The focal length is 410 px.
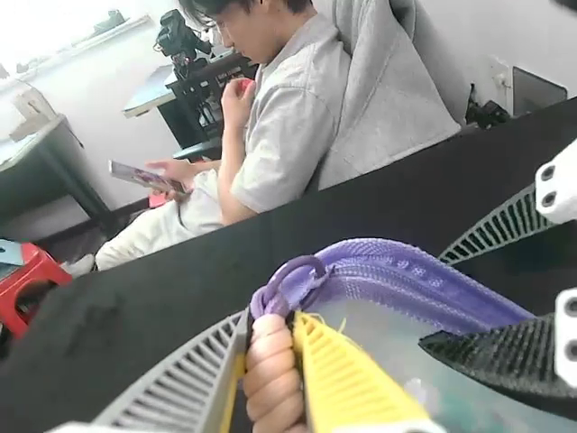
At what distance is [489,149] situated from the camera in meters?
0.516

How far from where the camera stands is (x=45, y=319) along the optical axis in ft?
2.060

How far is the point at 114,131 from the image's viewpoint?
2.592 m

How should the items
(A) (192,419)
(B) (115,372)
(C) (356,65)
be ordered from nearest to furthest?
(A) (192,419) < (B) (115,372) < (C) (356,65)

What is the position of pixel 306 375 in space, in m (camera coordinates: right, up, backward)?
(0.007, -0.041, -0.103)

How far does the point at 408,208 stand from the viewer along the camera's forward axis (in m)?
0.494

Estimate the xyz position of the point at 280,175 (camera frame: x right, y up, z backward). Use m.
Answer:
(0.004, 0.068, -0.735)

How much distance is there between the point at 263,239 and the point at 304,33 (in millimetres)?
429

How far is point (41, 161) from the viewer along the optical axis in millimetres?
2566

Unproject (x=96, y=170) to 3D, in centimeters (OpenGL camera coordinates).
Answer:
(-121.5, 28.4, -274.5)

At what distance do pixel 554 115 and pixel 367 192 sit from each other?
24.8 centimetres

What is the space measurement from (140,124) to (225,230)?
2182mm

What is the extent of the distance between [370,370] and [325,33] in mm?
744

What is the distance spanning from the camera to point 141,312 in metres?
0.547

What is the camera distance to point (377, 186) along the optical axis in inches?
21.66

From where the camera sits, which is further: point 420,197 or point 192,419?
point 420,197

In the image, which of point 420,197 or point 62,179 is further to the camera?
point 62,179

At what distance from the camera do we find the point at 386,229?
1.580ft

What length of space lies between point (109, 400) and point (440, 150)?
0.509m

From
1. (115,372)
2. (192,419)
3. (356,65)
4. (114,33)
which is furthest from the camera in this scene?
(114,33)

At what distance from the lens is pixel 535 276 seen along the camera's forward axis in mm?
366

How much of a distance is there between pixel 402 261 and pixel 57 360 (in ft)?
1.709
